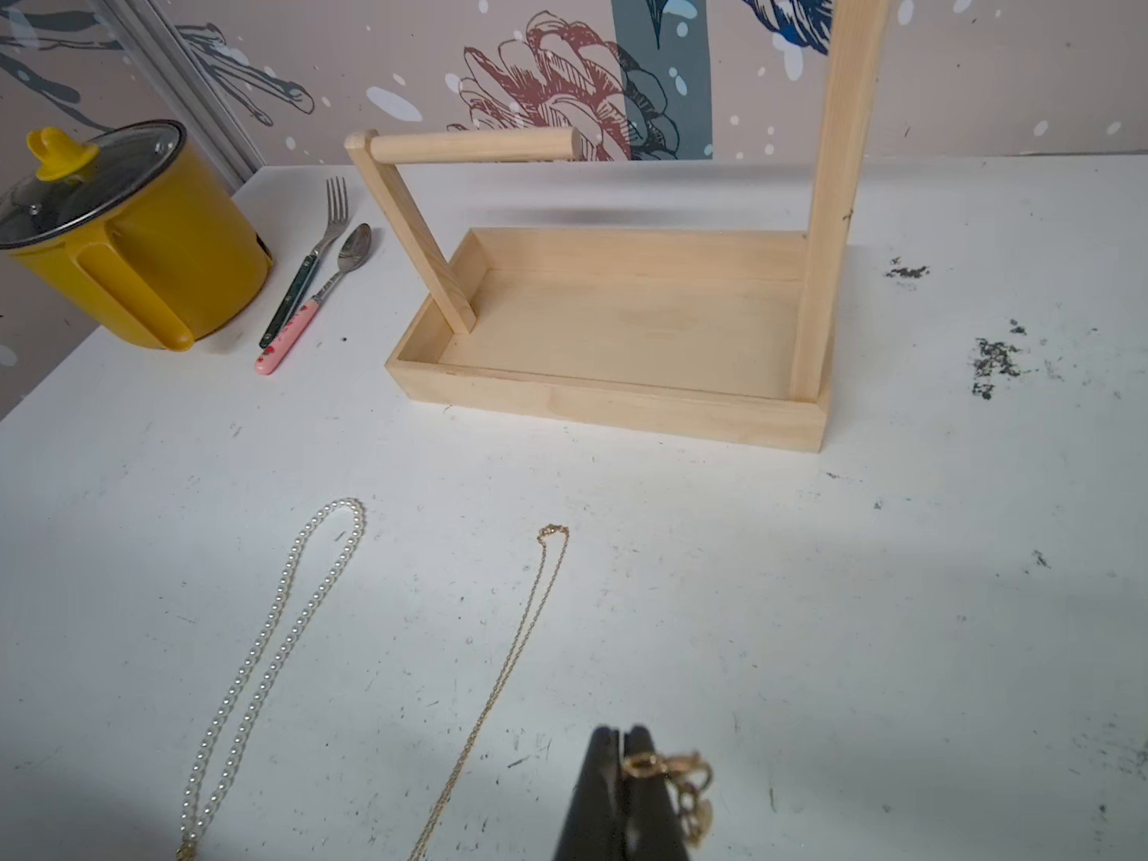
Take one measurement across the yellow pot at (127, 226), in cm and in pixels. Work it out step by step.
Real span ~ 15.7 cm
Edge pixels: (81, 307), (189, 145)
Span in the image = sqrt((189 - 81)**2 + (307 - 145)**2) = 195 px
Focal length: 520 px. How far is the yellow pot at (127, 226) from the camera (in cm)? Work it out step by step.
Depth = focal length * real span / span in the image = 520 * 15.7 / 195 = 41.9 cm
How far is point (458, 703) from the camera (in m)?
0.279
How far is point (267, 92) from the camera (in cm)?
62.9
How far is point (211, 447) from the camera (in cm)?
41.9
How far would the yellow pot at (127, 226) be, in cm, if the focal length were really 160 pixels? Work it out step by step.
Depth = focal length * real span / span in the image = 160 * 15.7 / 195 = 12.9 cm
